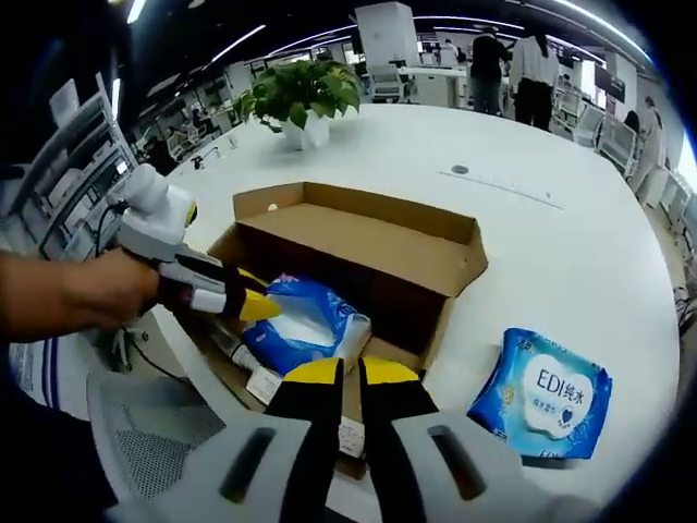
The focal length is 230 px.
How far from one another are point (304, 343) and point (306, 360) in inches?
0.68

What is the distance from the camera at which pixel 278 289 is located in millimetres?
250

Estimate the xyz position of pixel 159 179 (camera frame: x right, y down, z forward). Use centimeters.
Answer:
(-15.5, -6.4, 13.1)

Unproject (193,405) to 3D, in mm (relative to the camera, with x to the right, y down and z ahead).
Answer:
(-224, 213, 220)

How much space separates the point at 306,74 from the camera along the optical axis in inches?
18.04

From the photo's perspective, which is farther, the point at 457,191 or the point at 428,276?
the point at 457,191

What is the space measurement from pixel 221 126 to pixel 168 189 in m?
6.378

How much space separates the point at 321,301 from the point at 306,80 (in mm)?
576

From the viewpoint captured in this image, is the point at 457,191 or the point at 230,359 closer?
the point at 230,359

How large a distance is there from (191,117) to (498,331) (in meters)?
7.234

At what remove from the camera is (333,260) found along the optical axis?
0.745 ft

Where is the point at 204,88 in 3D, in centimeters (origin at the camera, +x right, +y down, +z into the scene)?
(-406.3, -473.1, 412.6)

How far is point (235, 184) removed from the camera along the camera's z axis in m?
0.618

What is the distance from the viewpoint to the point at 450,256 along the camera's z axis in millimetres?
244

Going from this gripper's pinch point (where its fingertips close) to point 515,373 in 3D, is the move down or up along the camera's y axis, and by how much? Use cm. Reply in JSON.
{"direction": "down", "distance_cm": 5.2}

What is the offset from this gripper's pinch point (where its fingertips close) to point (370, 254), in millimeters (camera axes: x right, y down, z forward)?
(10, -59, 103)

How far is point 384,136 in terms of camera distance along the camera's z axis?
2.036 feet

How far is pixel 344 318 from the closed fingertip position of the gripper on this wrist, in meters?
0.089

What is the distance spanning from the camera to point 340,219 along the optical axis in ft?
1.104

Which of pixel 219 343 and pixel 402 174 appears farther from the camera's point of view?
pixel 402 174

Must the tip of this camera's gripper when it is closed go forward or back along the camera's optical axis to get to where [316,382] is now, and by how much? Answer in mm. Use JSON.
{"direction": "back", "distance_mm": 45}

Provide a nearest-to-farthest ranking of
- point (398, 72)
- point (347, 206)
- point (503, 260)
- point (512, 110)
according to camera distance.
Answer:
point (503, 260) → point (347, 206) → point (512, 110) → point (398, 72)

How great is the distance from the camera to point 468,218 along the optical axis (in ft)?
0.899

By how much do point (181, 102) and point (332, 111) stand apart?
6.905m

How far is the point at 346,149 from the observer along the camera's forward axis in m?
0.597

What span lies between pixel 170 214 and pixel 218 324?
0.174m

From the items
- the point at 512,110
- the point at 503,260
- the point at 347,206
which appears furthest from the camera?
the point at 512,110
